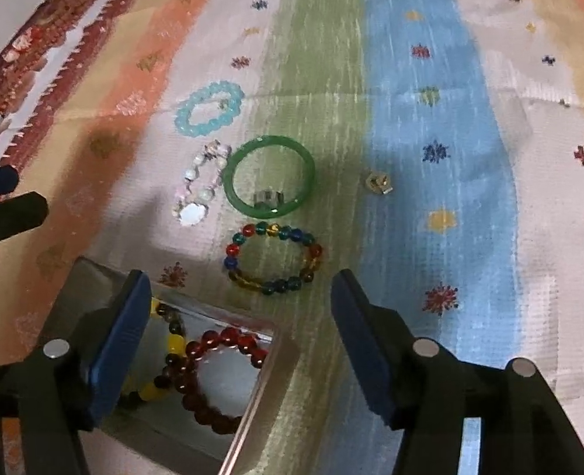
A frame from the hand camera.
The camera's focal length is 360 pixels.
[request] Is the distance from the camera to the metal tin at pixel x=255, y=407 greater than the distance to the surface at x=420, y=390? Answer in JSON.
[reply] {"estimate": true}
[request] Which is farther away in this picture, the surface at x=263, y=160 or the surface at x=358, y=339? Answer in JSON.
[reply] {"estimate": "surface at x=263, y=160"}
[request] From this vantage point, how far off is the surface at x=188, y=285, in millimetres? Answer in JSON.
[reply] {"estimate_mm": 260}
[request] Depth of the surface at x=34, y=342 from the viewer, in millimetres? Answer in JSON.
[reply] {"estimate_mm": 249}
